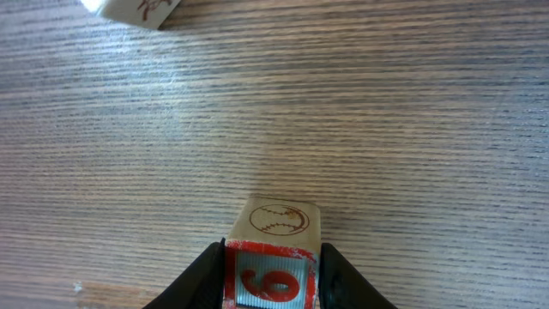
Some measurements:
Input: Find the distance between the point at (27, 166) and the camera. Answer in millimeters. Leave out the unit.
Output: 129
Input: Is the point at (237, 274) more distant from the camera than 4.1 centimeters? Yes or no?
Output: Yes
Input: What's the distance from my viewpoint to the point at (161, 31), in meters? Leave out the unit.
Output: 0.10
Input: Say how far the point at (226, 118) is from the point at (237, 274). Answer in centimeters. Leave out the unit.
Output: 6
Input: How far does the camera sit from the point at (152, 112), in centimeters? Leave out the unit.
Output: 11
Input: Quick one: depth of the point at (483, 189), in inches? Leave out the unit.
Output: 4
